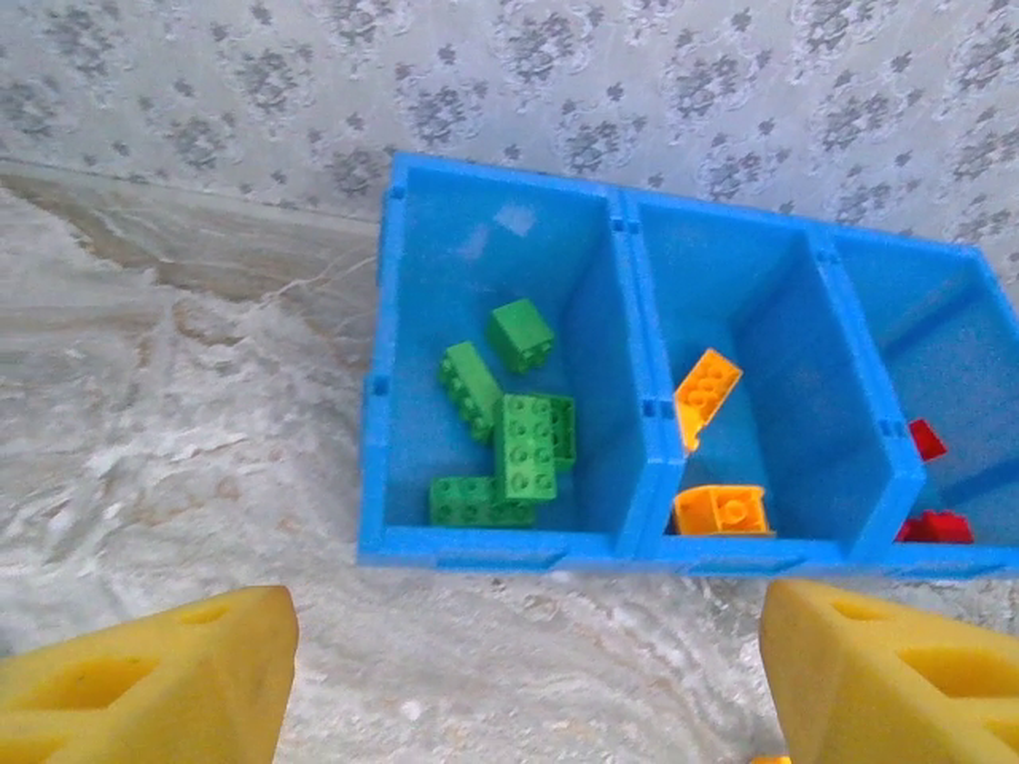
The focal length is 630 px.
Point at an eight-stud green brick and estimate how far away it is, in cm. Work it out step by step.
Location: (465, 374)
Edges: (449, 349), (493, 423)
Size in the image = sqrt((493 - 449)^2 + (423 - 349)^2) = 86 px
Physical size ≈ 5.9 cm
Distance from the camera = focal length * physical size / size in the image = 630 * 5.9 / 86 = 43.2 cm
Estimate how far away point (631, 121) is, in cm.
44.7
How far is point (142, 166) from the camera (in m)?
0.483
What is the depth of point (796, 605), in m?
0.082
